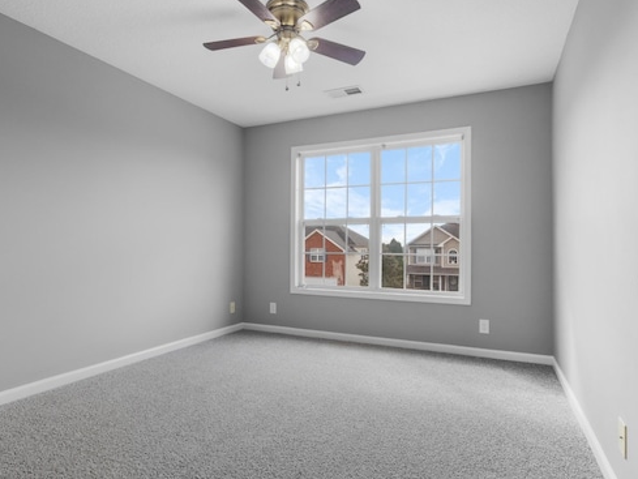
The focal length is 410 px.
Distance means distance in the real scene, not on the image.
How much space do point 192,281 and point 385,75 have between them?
2713mm

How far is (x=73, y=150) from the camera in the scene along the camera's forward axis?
3.05 m

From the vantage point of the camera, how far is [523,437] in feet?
7.33

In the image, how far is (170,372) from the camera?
3.23 meters

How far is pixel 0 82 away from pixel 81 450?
7.56 feet

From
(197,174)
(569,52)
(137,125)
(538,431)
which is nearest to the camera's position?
(538,431)

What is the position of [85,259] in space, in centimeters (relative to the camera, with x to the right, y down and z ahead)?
(-182, 15, 312)

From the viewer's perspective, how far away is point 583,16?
2.33 meters

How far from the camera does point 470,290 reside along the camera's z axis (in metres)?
3.92

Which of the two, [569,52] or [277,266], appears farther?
[277,266]

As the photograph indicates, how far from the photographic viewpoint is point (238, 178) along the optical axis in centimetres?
491

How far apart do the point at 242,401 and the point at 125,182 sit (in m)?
2.10

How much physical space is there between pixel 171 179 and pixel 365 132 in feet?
6.78

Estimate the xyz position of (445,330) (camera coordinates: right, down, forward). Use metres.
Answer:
(1.22, 0.89, 4.01)

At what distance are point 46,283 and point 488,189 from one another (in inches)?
147

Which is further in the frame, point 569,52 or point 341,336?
point 341,336

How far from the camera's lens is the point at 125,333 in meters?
3.45

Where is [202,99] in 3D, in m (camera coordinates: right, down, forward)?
(-1.17, -1.41, 4.09)

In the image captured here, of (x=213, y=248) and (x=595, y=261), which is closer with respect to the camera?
(x=595, y=261)

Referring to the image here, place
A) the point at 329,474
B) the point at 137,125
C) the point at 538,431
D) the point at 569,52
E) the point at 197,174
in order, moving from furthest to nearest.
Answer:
the point at 197,174, the point at 137,125, the point at 569,52, the point at 538,431, the point at 329,474

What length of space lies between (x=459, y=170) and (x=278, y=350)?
98.5 inches

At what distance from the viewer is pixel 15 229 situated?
264cm

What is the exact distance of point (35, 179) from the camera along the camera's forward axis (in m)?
2.78
